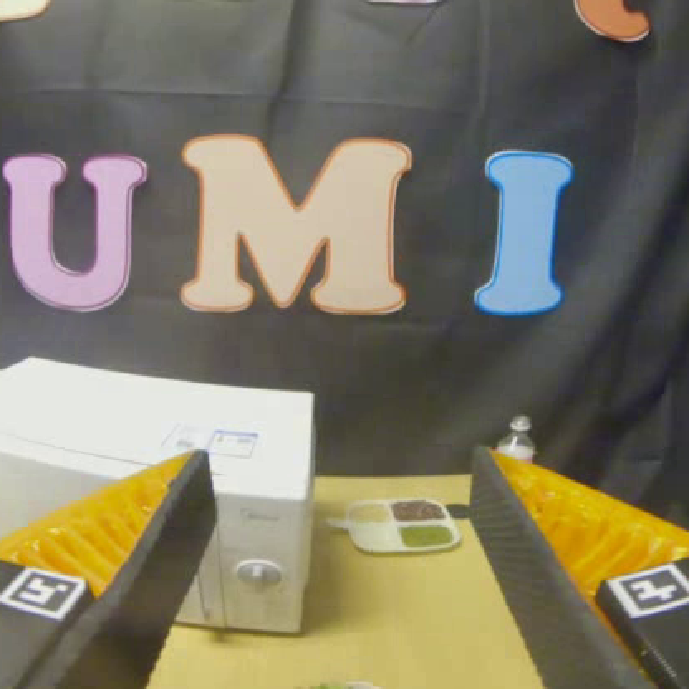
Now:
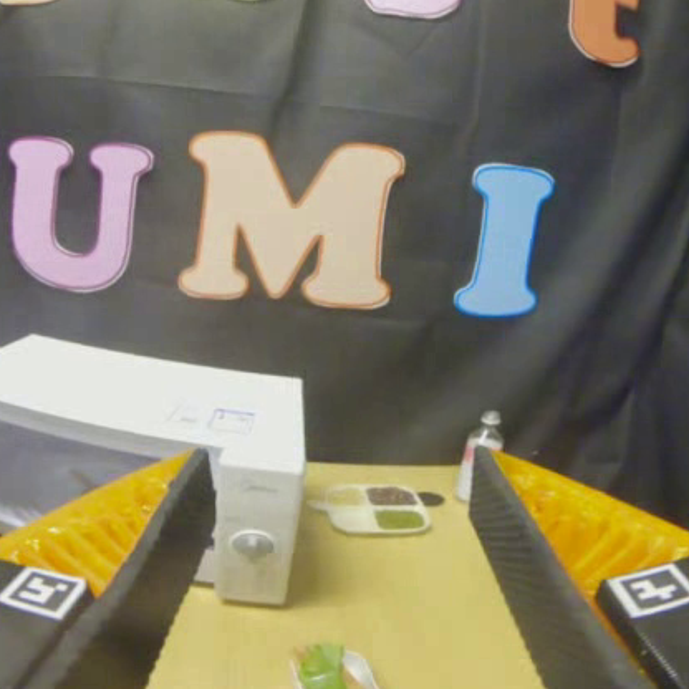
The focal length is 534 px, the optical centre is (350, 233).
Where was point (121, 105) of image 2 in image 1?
[112, 115]
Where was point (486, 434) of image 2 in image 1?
[515, 440]
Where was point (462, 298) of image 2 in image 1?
[483, 297]
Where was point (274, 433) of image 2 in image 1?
[278, 455]
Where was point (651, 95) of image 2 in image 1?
[667, 69]
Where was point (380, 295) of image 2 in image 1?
[394, 298]
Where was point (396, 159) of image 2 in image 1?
[402, 153]
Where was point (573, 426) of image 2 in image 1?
[610, 424]
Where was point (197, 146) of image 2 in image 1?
[191, 153]
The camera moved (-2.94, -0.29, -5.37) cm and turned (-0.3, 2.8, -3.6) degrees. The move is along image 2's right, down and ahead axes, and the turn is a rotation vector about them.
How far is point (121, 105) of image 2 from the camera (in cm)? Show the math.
Match in image 1: (112, 115)
Lens distortion: too large to triangulate
Depth by eye: about 90.4 cm
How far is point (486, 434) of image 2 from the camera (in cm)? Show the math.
Match in image 1: (515, 440)
Lens distortion: too large to triangulate
Depth by eye: about 81.2 cm
